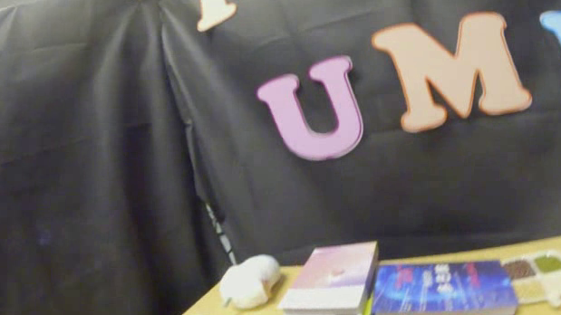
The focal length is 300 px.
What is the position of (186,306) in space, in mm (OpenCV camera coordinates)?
(-336, 535, 831)

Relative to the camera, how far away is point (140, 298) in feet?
2.373

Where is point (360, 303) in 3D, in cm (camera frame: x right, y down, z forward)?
(12.0, 26.0, 39.8)

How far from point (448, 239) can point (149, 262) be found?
89.3cm

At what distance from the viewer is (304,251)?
3.065 ft

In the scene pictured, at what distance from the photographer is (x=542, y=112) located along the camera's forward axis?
51.3 centimetres

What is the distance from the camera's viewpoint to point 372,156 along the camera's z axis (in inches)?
30.70

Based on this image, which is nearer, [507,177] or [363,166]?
[507,177]

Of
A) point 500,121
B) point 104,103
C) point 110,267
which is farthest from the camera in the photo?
point 104,103

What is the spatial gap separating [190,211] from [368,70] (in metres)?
0.740

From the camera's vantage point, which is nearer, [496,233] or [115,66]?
[496,233]

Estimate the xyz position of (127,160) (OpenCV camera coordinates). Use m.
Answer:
(-0.479, -0.012, 0.847)

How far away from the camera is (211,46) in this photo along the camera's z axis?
3.183 ft

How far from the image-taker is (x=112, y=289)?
0.671 meters

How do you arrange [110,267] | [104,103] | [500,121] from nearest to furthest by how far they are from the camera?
[500,121] → [110,267] → [104,103]

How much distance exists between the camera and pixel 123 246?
74.9 cm

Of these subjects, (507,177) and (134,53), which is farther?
(134,53)

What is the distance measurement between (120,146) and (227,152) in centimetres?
36.2

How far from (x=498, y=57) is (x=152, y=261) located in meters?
1.154

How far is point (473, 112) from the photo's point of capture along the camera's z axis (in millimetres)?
614

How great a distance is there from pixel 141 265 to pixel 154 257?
6.1cm

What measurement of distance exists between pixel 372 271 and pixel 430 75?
1.805ft

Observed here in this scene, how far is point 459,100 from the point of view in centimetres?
62.6
